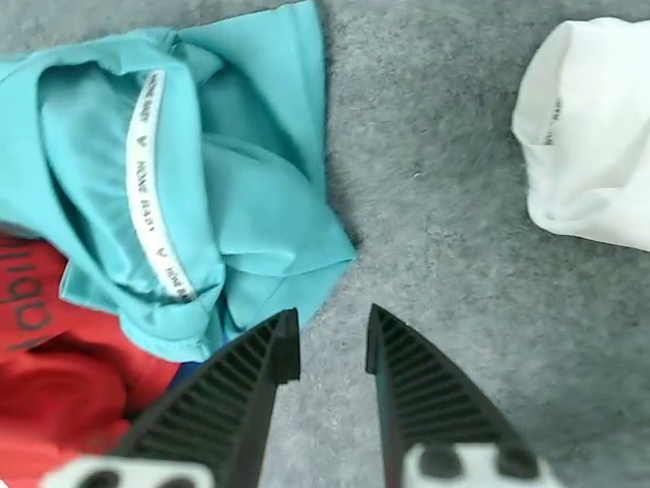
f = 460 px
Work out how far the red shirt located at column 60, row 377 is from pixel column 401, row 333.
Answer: Around 6.8 inches.
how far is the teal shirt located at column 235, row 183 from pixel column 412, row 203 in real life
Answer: Around 4.2 inches.
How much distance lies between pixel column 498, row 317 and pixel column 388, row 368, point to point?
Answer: Around 6.7 inches.
